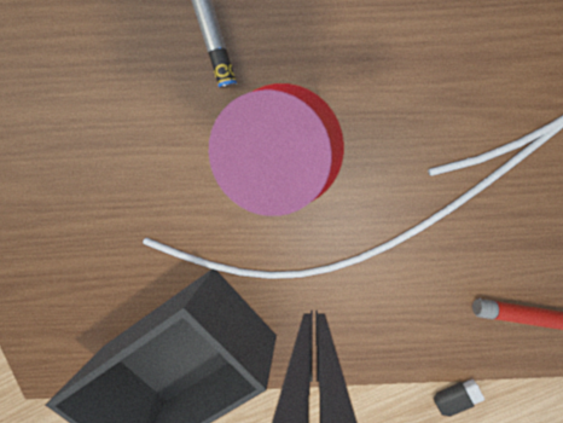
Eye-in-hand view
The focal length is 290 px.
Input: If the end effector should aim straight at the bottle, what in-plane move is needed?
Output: 0 in left; 2 in up
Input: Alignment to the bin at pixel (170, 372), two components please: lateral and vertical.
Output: 5 in left; 5 in down
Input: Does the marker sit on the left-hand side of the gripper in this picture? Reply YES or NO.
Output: NO
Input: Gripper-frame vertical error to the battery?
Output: 4 in up
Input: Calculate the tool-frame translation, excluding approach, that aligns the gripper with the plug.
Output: 5 in right; 6 in down
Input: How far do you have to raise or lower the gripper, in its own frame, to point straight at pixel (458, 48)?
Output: 4 in up
